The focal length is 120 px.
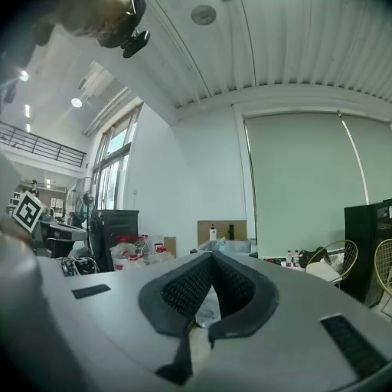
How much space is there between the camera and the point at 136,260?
3.074 feet

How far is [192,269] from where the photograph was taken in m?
0.08

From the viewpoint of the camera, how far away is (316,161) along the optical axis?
1.02 metres

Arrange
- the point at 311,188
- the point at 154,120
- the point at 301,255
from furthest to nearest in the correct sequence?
the point at 154,120 → the point at 311,188 → the point at 301,255

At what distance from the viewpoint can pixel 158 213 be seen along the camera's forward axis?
1801 mm

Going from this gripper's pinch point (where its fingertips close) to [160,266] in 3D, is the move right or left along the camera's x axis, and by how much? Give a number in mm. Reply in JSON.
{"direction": "left", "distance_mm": 38}

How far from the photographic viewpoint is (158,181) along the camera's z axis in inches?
74.83

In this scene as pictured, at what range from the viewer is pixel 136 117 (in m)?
3.35

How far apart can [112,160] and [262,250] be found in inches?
179.56

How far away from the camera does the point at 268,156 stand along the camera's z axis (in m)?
1.34

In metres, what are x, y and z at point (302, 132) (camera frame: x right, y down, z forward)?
(1.545, -0.960, 1.130)

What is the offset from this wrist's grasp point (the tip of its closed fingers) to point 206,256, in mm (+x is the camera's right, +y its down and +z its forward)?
(0, 5, -9)

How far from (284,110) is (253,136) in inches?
28.87

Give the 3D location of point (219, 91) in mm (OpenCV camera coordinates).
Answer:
(328, -1720, 1467)

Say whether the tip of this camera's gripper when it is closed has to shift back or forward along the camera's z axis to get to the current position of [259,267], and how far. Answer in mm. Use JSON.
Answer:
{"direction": "back", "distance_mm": 39}

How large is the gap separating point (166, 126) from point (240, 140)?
1.52 m

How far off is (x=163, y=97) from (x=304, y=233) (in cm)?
288.8

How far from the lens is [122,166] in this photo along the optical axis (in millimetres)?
3056

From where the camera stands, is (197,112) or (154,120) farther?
(154,120)

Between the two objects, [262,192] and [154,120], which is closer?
[262,192]

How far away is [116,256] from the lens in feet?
3.52

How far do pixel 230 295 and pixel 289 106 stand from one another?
2.31m

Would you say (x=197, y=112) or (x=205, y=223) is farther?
(x=197, y=112)

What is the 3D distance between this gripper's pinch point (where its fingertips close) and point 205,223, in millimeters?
1350

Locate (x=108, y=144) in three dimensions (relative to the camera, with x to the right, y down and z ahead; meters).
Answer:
(-3.528, -2.013, 3.909)

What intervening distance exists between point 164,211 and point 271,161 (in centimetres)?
171.9

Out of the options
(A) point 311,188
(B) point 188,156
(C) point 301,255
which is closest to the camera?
(C) point 301,255
